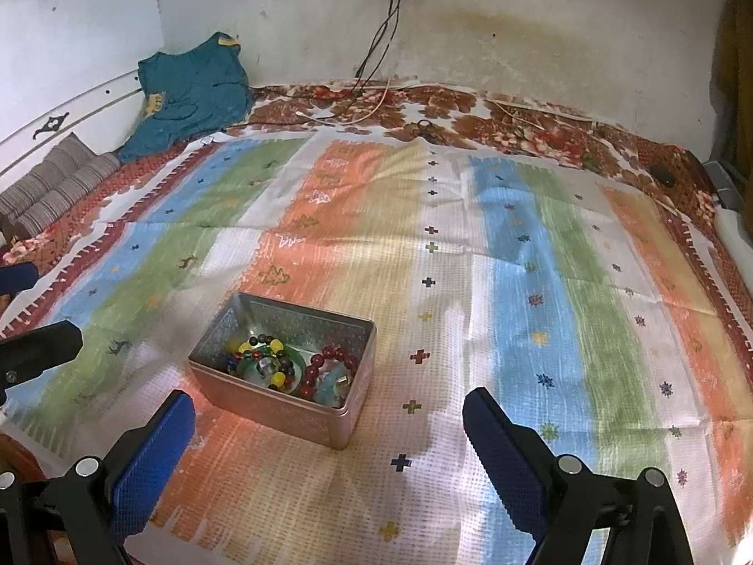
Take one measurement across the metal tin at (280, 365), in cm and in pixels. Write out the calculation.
Real size ≈ 11.0 cm
Opposite edges: (262, 424), (299, 306)
Size in pixels = √((299 - 262)² + (424 - 306)²) = 124 px
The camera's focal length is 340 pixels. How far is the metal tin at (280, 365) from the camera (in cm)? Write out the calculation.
Distance from the camera = focal length × real size / size in pixels = 340 × 11.0 / 124 = 30.2 cm
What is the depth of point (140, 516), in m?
0.065
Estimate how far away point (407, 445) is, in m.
0.256
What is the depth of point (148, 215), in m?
0.565
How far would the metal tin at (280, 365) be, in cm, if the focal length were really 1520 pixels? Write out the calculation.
Distance from the camera = focal length × real size / size in pixels = 1520 × 11.0 / 124 = 134.8 cm
